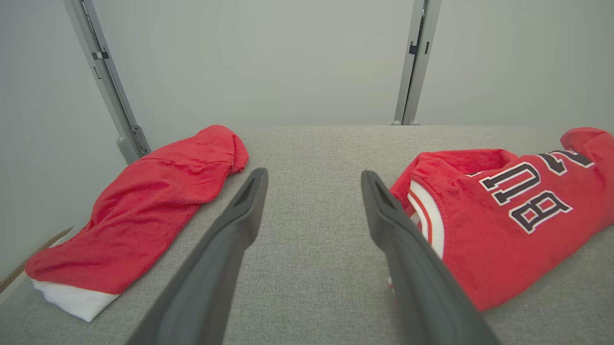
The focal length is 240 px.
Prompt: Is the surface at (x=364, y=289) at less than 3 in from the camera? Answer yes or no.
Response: no

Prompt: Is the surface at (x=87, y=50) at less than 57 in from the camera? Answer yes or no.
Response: yes

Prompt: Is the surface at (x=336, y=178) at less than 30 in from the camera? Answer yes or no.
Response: yes

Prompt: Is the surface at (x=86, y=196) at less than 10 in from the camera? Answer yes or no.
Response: no

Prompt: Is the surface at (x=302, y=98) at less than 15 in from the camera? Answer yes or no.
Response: no

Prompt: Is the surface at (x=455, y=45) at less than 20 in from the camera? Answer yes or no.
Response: no

